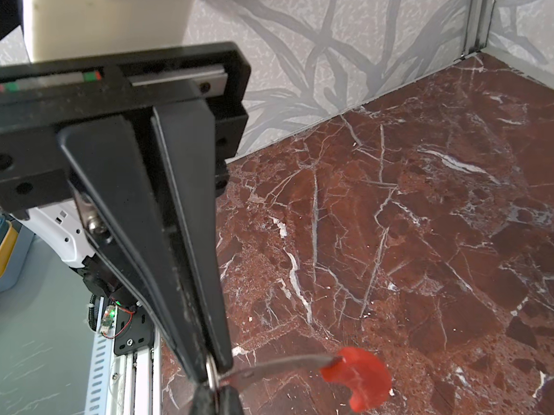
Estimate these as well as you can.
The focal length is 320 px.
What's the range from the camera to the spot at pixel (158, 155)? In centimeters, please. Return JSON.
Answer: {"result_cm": 10.0}
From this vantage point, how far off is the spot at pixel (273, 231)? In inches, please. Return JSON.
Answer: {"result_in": 22.3}
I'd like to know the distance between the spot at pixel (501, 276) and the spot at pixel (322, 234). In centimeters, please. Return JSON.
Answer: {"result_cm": 21.9}
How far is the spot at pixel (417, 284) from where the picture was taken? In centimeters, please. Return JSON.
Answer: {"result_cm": 45.9}
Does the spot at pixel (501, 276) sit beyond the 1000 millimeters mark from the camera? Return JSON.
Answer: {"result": false}
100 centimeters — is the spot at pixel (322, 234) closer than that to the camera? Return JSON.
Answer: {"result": true}
